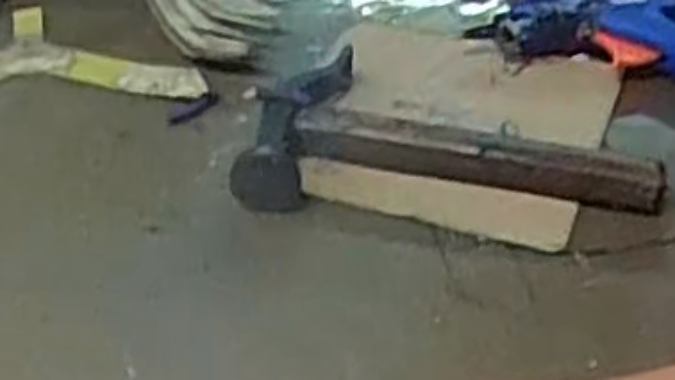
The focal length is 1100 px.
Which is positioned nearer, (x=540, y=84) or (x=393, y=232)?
(x=393, y=232)

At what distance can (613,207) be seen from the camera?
0.52m

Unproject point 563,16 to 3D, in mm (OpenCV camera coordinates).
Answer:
(126, -98, 631)

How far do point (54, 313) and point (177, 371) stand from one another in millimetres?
62

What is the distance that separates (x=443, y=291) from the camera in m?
0.48

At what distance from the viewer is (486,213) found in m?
0.52

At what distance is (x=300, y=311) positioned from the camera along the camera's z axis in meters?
0.48

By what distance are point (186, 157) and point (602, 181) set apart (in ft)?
0.66

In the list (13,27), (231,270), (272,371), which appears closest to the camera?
(272,371)

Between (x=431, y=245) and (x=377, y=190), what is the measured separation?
1.79 inches

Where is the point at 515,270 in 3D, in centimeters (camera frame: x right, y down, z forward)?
(7.6, 3.4, 49.3)

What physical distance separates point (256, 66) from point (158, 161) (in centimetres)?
9.4

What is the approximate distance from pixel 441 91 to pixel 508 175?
9.6 centimetres

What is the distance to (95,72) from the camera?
2.084 feet

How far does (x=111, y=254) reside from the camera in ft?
1.67

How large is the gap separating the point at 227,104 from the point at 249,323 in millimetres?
161

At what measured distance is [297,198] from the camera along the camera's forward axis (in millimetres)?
527

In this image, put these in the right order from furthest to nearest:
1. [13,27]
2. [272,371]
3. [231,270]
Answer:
[13,27], [231,270], [272,371]

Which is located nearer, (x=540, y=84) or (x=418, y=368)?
(x=418, y=368)

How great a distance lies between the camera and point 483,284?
0.48 meters

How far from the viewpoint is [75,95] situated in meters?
0.62

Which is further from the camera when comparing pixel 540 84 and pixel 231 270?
pixel 540 84

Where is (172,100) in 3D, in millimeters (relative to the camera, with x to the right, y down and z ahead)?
(-92, -49, 605)
